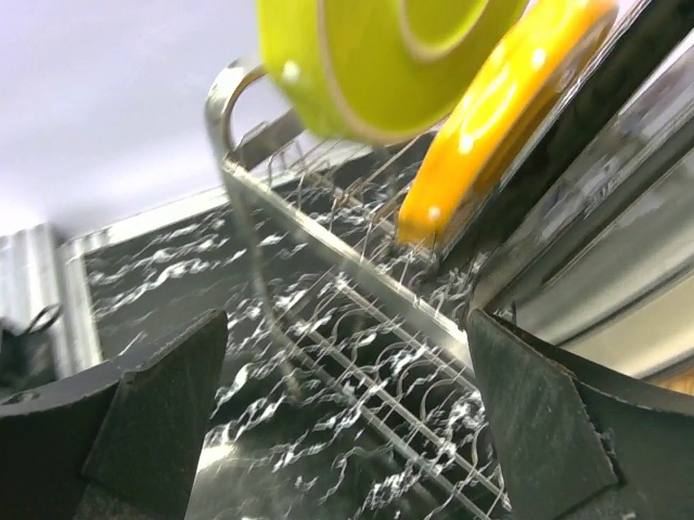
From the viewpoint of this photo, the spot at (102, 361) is 0.605 m away.
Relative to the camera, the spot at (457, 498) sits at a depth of 0.517 m.
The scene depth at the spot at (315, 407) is 0.575 m.
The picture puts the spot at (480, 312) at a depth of 0.139 m.
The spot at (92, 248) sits 0.713 m from the camera.
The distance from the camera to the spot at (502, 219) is 0.221 m.
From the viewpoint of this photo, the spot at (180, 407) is 0.109 m away.
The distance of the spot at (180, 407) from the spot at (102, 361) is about 0.596 m.
